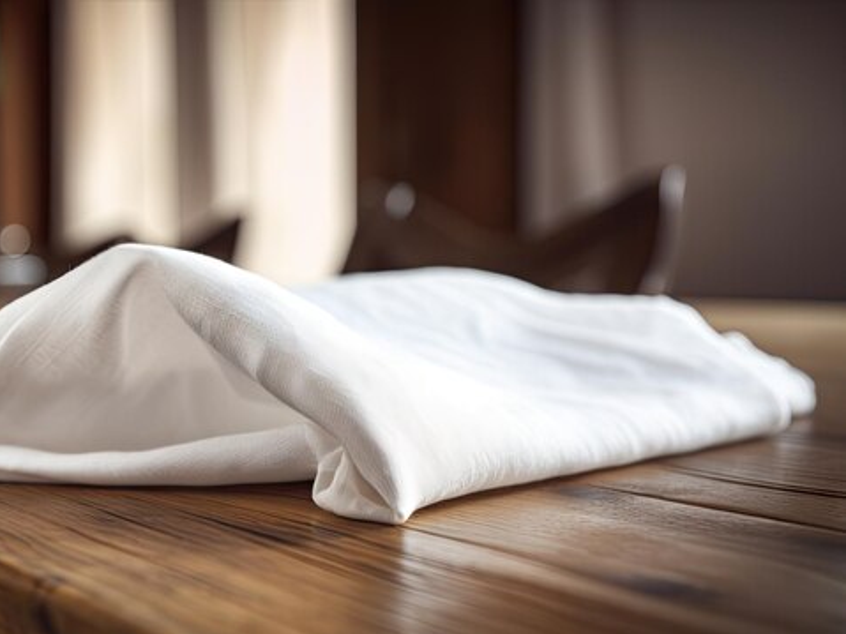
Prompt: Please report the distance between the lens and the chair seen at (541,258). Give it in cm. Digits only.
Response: 265.5

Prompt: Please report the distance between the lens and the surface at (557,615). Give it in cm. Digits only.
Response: 143.4

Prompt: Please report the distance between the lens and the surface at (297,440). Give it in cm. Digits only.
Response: 157.6

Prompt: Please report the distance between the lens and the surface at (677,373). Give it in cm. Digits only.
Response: 172.4

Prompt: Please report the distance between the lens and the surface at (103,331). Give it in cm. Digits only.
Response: 159.7

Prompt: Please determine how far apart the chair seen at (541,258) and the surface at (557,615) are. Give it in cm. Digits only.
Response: 127.7

